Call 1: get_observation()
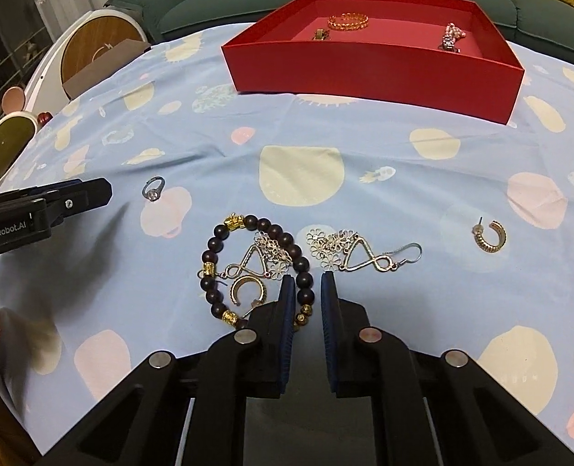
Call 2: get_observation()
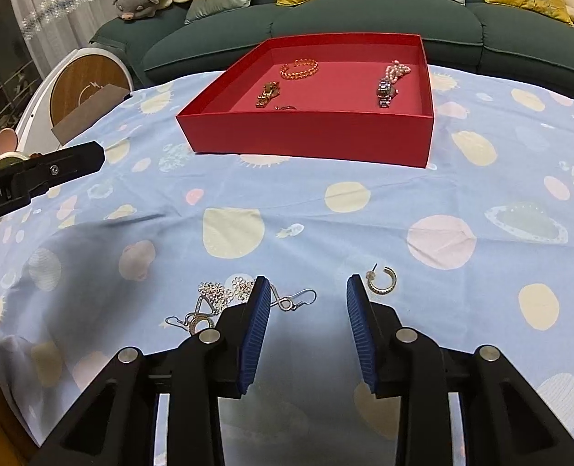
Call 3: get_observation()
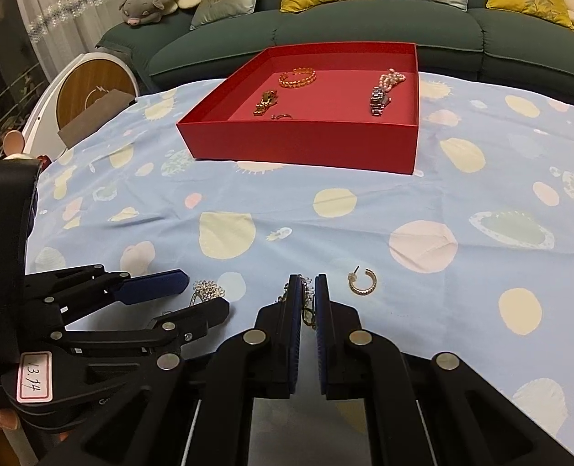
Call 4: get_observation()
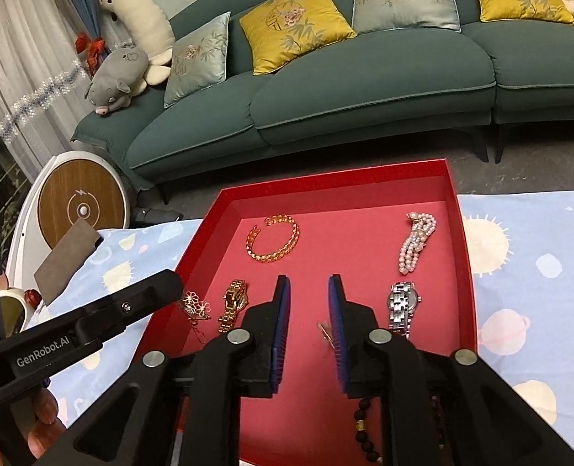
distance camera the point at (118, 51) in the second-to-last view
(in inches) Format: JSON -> {"result_in": 39.4}
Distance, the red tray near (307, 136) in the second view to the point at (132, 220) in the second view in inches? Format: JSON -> {"result_in": 7.2}
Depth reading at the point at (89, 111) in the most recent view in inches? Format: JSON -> {"result_in": 46.8}
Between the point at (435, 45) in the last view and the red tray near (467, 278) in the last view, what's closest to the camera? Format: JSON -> {"result": "red tray near (467, 278) in the last view"}
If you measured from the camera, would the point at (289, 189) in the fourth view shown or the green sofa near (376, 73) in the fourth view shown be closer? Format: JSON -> {"result": "point at (289, 189) in the fourth view shown"}
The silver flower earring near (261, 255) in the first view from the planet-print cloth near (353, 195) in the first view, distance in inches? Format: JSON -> {"result_in": 2.3}
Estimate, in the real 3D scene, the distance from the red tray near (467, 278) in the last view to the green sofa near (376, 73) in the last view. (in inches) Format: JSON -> {"result_in": 25.2}
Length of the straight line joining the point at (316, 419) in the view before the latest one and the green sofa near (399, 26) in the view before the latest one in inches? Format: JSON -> {"result_in": 36.7}
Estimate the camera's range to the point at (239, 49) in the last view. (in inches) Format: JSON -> {"result_in": 42.0}
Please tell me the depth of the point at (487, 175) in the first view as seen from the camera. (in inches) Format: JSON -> {"result_in": 5.3}
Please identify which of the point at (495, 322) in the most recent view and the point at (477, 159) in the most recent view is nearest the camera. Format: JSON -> {"result": "point at (495, 322) in the most recent view"}
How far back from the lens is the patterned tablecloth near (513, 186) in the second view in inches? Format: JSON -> {"result_in": 6.7}
